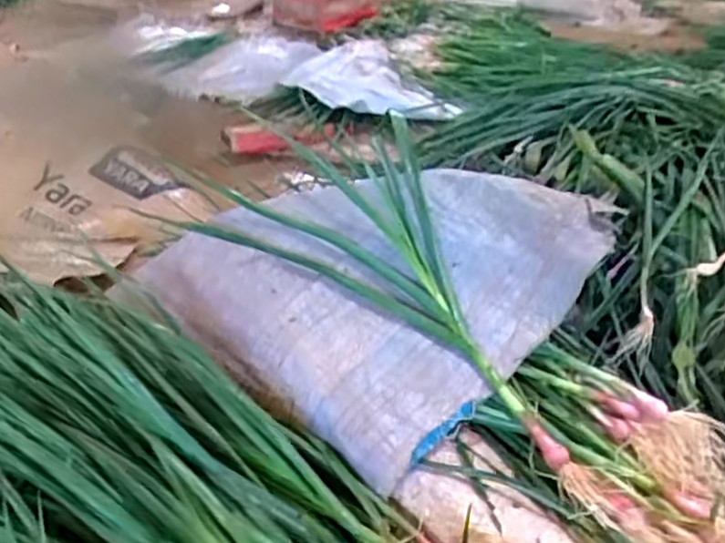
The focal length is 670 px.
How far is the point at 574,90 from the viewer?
0.818 metres

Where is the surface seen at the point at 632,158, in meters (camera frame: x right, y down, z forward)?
(0.308, -0.129, 0.761)

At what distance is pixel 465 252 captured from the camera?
2.048 feet

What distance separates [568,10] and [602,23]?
162 millimetres

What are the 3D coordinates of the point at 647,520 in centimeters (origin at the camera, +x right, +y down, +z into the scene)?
(21.4, 18.8, 50.3)

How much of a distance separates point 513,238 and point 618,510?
247mm

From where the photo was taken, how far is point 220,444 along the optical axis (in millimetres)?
507

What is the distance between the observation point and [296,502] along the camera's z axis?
0.477m

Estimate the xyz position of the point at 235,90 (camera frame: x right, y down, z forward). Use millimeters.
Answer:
(-303, -432, 1593)

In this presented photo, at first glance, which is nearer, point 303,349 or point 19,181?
point 303,349

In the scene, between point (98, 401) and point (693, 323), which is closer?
point (98, 401)

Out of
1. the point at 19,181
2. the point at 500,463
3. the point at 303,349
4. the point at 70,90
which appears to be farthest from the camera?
the point at 70,90

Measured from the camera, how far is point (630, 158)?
76.2cm

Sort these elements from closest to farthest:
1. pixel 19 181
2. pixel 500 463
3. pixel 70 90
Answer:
pixel 500 463, pixel 19 181, pixel 70 90

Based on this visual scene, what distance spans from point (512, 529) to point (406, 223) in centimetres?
28.8

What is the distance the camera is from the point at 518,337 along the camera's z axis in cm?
56.6

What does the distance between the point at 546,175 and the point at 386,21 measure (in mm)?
1357

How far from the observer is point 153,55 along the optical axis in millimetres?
1705

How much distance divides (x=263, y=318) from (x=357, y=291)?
90 mm

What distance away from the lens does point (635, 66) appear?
0.867 meters

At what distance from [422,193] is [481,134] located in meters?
0.210

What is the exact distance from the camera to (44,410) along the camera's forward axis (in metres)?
0.529

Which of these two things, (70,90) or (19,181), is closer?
(19,181)
